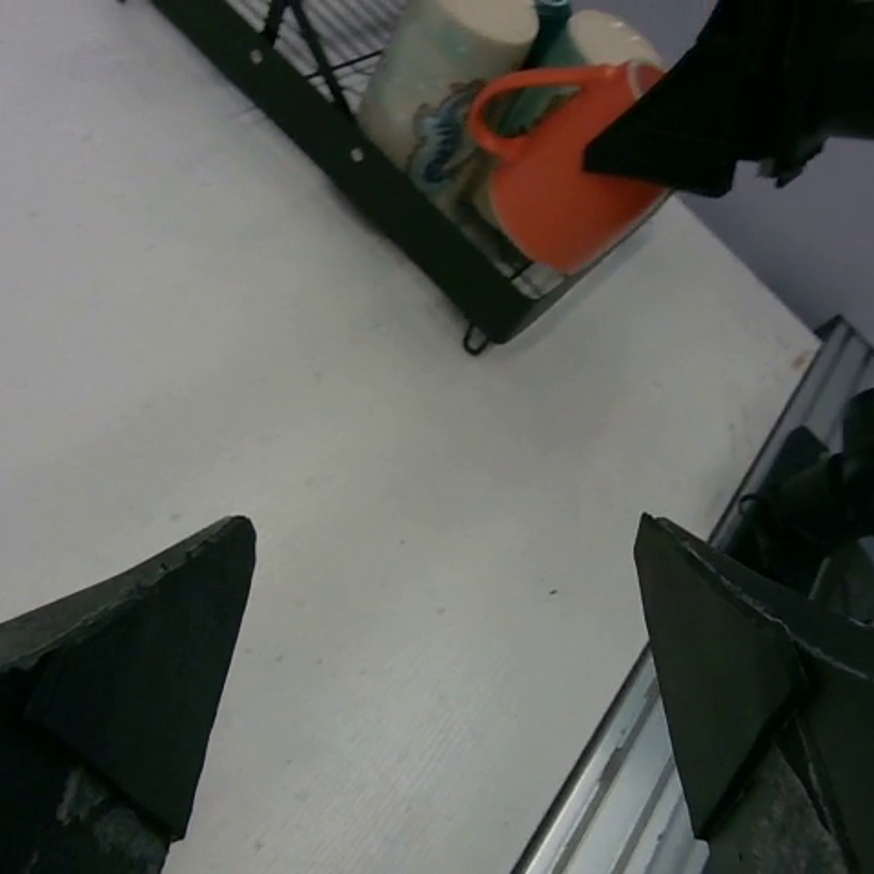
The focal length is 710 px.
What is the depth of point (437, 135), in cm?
44.2
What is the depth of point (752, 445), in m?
0.602
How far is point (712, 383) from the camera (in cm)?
61.4
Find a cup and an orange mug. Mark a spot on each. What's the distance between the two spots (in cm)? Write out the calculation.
Cup: at (450, 46), depth ≈ 39.8 cm
Orange mug: at (563, 213), depth ≈ 38.6 cm
Difference in the image plane ≈ 11.7 cm
Depth difference = 39.8 − 38.6 = 1.2 cm
Straight-line distance = √(difference in the image plane² + depth difference²) = √(11.7² + 1.2²) = 11.8 cm
